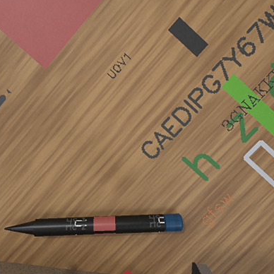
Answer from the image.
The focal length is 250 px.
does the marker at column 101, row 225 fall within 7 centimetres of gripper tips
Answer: yes
